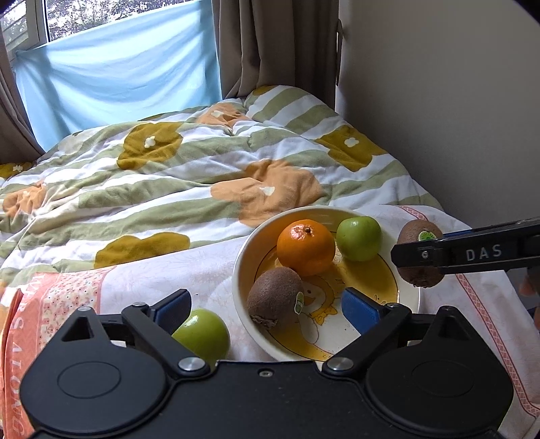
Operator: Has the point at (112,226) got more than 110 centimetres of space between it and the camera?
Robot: no
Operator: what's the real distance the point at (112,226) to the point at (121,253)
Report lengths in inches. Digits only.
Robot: 4.7
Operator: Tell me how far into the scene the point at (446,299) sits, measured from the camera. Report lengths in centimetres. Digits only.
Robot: 25.2
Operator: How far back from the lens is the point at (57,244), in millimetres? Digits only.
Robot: 559
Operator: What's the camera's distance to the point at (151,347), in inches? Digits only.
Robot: 2.7
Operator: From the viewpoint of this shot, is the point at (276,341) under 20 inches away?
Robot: yes
